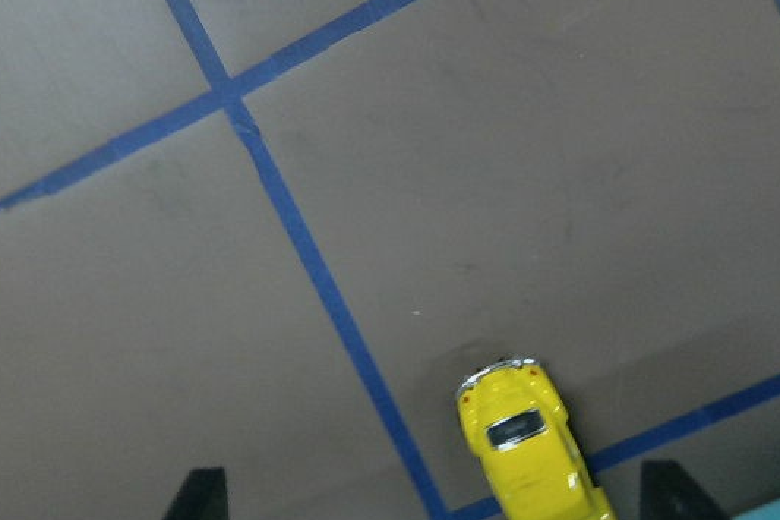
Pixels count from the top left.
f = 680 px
### does the car @ <511, 409> fall within 0.11 m of gripper tips
Return a boolean.
false

